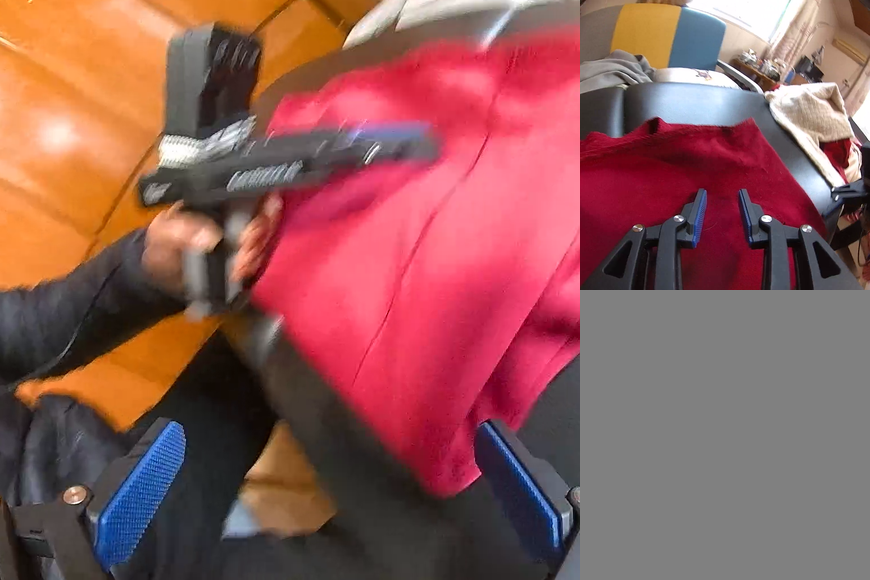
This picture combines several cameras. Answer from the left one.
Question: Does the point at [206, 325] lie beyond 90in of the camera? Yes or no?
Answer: No.

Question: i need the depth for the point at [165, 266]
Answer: ~9.7in.

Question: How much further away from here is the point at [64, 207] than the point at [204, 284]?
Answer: ~29.5in.

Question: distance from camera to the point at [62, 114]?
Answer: ~34.5in.

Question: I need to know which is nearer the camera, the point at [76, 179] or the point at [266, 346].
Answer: The point at [266, 346].

